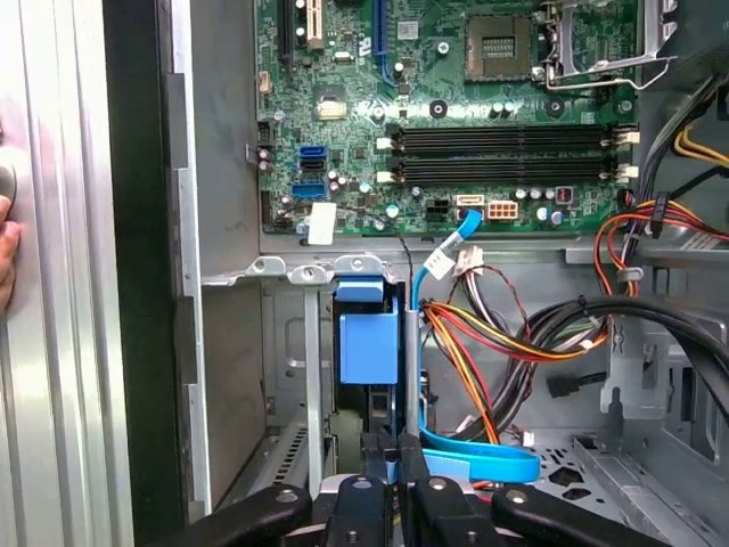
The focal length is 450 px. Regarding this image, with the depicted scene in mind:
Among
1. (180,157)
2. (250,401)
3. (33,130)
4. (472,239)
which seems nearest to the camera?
(180,157)

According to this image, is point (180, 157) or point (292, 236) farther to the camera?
point (292, 236)

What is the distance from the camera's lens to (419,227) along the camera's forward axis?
29.9cm

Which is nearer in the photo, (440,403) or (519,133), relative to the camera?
(519,133)

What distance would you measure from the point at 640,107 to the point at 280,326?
28.5cm

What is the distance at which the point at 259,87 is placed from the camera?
29.7cm

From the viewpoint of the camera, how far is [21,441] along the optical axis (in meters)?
0.351

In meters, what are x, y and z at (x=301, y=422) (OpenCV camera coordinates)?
(-0.045, 0.101, 0.320)

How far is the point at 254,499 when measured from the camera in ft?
0.338

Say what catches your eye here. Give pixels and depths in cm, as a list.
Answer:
- disk [370,341]: 16.6 cm

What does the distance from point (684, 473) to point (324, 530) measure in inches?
9.29

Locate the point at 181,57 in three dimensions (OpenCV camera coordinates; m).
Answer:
(-0.062, -0.076, 0.152)

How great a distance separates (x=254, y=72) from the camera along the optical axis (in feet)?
0.973

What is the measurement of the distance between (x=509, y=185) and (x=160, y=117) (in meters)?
0.217

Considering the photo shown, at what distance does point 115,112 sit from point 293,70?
0.172m

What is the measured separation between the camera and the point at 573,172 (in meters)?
0.285

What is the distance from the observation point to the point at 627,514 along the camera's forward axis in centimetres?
23.2

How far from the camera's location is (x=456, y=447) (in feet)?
0.702
